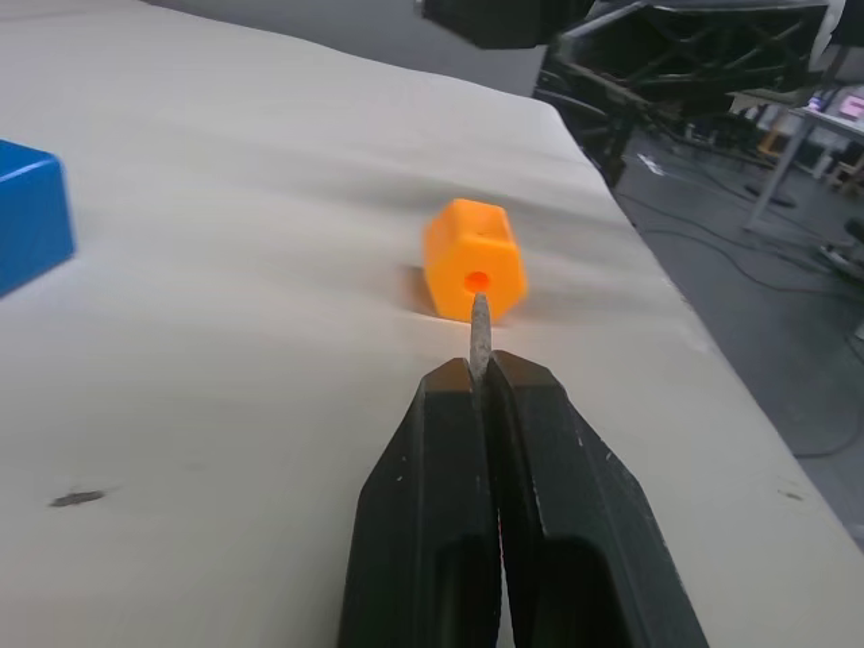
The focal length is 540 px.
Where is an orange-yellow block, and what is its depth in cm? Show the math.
Location: (473, 261)
Edge pixels: (422, 262), (521, 257)
Size in pixels = √((521 - 422)² + (262 - 257)²) = 99 px
Real size ≈ 3.0 cm
Distance from the camera = focal length × real size / size in pixels = 540 × 3.0 / 99 = 16.4 cm
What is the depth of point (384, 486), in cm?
6.6
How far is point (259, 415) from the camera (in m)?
0.115
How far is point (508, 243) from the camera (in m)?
0.152
